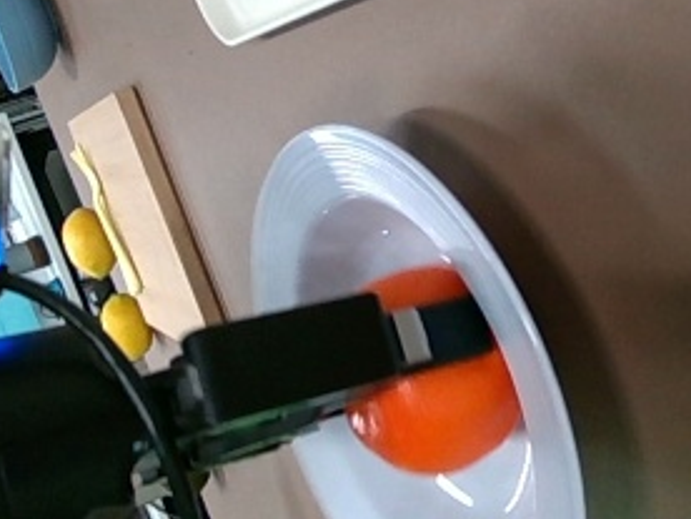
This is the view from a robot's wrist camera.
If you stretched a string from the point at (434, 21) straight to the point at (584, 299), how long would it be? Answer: 10.8 cm
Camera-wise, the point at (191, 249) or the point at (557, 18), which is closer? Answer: the point at (557, 18)
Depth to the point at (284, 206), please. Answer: 44.0 cm
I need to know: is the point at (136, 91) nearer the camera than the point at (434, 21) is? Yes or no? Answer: no
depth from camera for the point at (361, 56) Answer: 39.3 cm
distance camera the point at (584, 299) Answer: 31.0 cm
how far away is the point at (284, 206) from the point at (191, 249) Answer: 39.6 cm
